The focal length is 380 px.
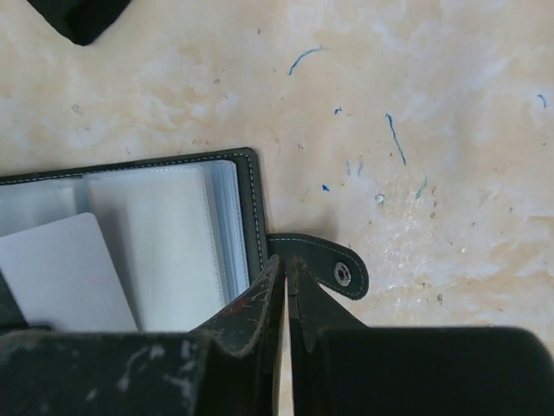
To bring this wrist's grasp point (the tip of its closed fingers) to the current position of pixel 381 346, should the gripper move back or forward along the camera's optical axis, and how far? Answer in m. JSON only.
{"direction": "back", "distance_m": 0.117}

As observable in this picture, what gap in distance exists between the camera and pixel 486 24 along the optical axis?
15.7cm

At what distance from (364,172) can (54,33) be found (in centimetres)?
15.8

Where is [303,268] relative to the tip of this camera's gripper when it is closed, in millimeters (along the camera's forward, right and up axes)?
(-21, 5, 1)

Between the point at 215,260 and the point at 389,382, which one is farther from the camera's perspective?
the point at 215,260

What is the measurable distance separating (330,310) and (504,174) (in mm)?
126

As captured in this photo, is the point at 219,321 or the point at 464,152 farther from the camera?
the point at 464,152

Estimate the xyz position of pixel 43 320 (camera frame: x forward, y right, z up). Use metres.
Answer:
(0.155, -0.094, -0.045)

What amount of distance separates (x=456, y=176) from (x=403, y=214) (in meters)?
0.030

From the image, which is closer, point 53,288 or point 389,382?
point 389,382

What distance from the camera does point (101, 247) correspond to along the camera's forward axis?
0.174 metres

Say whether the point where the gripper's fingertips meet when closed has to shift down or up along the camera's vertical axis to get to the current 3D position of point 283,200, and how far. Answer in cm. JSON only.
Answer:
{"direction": "up", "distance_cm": 2.5}

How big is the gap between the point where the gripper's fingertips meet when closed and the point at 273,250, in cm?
3.2

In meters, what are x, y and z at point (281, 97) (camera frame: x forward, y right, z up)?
(0.171, 0.002, 0.050)

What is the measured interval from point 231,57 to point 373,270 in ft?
0.391

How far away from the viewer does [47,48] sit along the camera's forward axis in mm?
179

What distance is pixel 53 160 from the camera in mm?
186

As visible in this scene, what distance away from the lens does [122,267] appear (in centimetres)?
19.0

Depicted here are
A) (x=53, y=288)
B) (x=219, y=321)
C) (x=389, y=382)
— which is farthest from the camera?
(x=53, y=288)

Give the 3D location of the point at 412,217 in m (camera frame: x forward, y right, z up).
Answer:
(0.173, 0.064, -0.004)

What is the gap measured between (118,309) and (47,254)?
1.55 inches

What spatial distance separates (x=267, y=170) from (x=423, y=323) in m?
0.107

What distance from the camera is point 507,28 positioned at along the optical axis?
0.157m

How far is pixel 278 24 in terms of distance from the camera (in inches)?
6.56

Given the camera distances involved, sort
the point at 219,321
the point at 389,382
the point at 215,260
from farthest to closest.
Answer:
the point at 215,260 > the point at 219,321 > the point at 389,382

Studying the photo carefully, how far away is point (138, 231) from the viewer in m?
0.187

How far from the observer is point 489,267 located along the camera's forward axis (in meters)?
0.172
